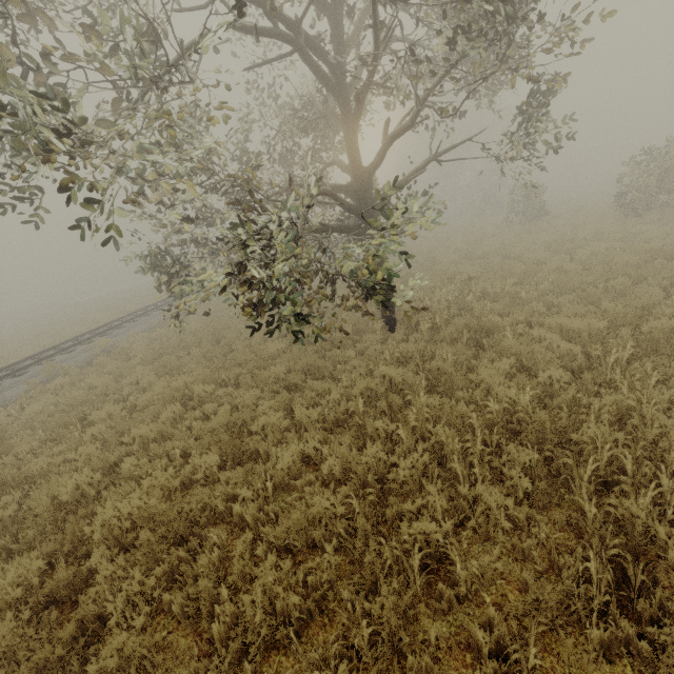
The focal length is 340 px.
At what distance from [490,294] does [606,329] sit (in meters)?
3.92

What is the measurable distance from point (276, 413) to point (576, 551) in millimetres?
4602

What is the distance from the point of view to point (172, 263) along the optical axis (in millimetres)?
9844

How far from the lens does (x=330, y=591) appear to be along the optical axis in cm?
370

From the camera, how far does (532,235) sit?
58.9 ft

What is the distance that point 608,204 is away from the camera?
22297mm

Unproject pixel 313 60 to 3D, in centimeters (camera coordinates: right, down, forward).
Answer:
(-54, -624, 761)

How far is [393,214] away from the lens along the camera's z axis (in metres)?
5.55

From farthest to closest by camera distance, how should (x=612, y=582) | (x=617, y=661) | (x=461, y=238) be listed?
(x=461, y=238)
(x=612, y=582)
(x=617, y=661)

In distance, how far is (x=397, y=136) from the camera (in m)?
8.45

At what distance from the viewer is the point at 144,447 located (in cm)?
697

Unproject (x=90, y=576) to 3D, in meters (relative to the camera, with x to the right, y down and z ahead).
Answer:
(-3.27, 3.18, 4.47)

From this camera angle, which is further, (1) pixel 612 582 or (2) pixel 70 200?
(2) pixel 70 200

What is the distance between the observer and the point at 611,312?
7.44 metres

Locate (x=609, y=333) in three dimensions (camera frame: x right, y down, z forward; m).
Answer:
(6.14, -0.08, 7.60)

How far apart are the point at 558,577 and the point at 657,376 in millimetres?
3758

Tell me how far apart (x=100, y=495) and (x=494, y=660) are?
20.7 feet

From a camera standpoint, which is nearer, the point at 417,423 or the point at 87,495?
the point at 417,423

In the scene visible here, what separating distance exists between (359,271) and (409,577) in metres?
3.94

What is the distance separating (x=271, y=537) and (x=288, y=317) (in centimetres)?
326

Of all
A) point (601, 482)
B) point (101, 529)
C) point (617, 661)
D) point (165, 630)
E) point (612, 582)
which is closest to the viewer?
point (617, 661)

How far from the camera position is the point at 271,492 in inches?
193

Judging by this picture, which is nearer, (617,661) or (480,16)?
(617,661)
